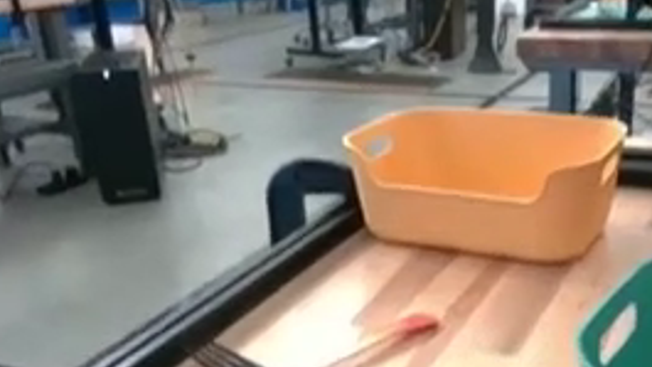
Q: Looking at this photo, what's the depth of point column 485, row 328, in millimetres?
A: About 488 millimetres
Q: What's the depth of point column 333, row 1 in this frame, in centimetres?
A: About 629.6 centimetres
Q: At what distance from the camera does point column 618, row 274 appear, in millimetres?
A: About 545 millimetres
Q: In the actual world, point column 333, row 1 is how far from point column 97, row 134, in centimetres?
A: About 294.8 centimetres
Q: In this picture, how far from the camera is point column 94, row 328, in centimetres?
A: About 258.6 centimetres
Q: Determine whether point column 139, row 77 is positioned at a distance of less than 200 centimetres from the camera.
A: No
